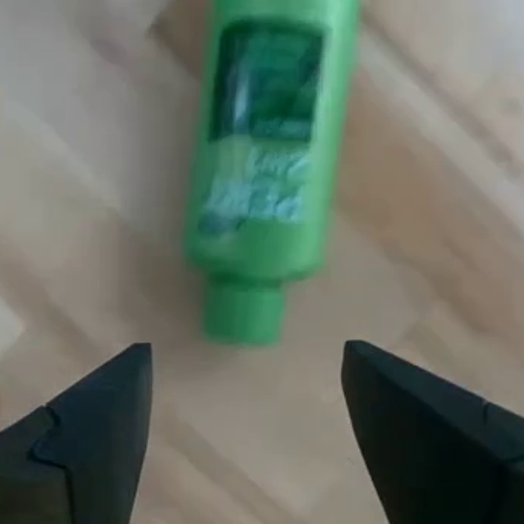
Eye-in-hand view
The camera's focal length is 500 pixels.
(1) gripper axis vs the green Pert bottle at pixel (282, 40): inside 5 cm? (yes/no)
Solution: No
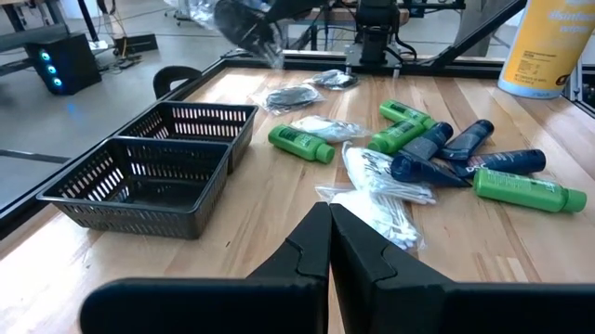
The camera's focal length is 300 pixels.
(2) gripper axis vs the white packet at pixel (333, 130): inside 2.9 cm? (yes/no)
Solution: No
